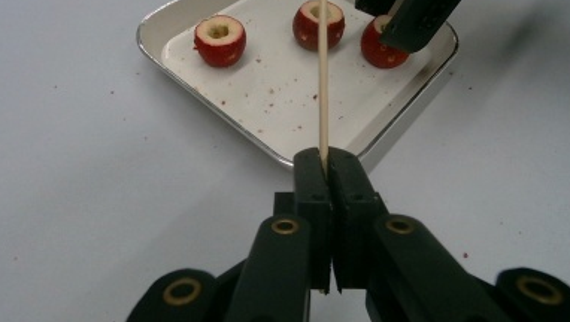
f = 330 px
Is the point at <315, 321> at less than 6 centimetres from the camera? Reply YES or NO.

NO.

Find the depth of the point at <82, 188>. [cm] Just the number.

15.1

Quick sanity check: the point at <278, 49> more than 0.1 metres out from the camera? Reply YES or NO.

YES.

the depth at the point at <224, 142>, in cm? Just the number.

16.7

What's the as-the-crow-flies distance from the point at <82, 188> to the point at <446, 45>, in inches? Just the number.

8.5

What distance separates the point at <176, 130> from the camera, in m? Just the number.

0.170

